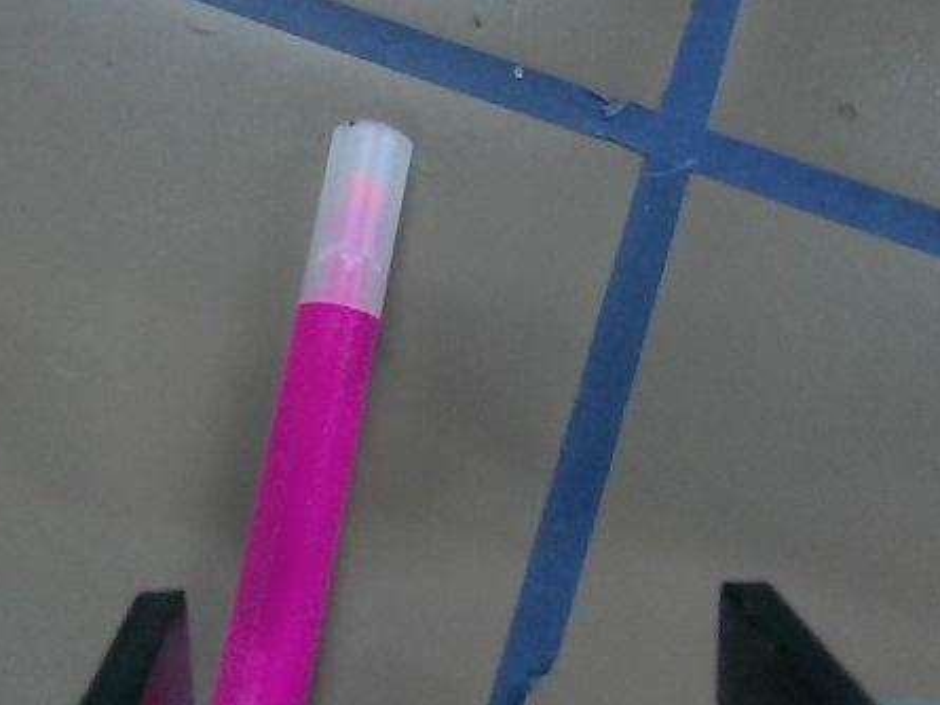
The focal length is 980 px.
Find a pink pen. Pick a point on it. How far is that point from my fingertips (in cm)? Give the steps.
Where the fingertips would meet: at (448, 621), depth: about 16.0 cm
Pink pen: at (260, 695), depth: about 16.3 cm
Forward = object depth - fingertip depth = 16.3 - 16.0 = 0.3 cm
Right of the fingertips: about -3.1 cm
Down from the fingertips: about 1.3 cm
Total distance = sqrt(forward^2 + right^2 + down^2) = sqrt(0.3^2 + (-3.1)^2 + 1.3^2) = 3.4 cm
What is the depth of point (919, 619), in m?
0.183
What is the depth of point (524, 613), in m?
0.179
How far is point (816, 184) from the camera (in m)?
0.199
